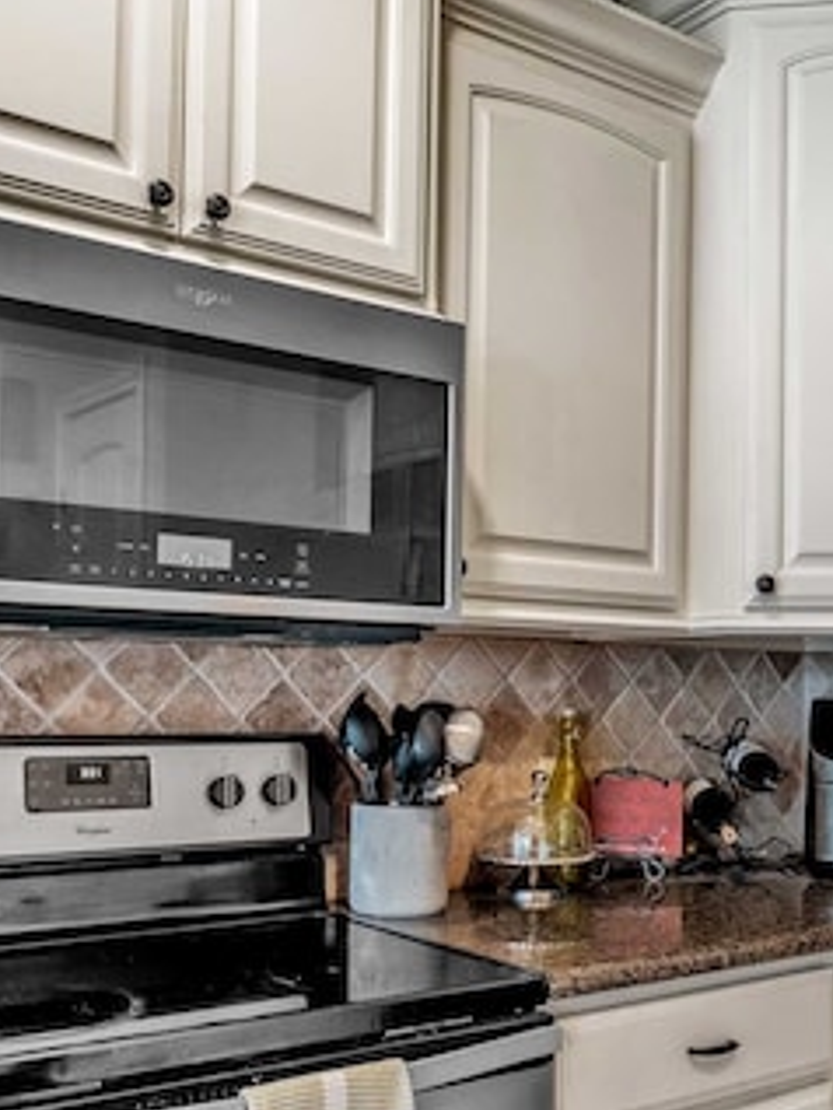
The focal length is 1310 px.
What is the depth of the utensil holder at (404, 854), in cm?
187.5
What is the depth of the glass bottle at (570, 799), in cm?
224.8
